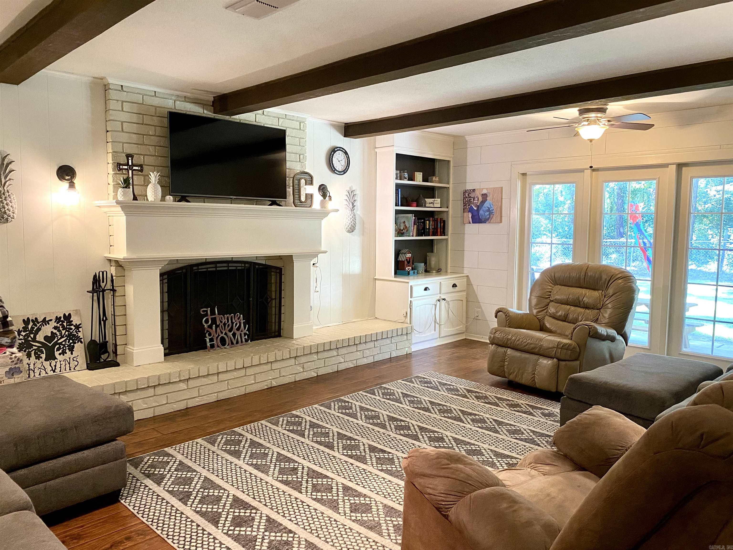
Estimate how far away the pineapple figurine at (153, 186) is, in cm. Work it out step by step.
Endpoints: (154, 171), (154, 201)
True span ≈ 22.7 cm
Span in pixels = 201 - 171 = 30 px
Focal length ≈ 550 px
Depth = focal length * true span / span in pixels = 550 * 22.7 / 30 = 416.2 cm
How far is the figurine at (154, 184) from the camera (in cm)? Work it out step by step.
Endpoints: (154, 171), (154, 201)
True span ≈ 22.6 cm
Span in pixels = 201 - 171 = 30 px
Depth = focal length * true span / span in pixels = 550 * 22.6 / 30 = 414.3 cm
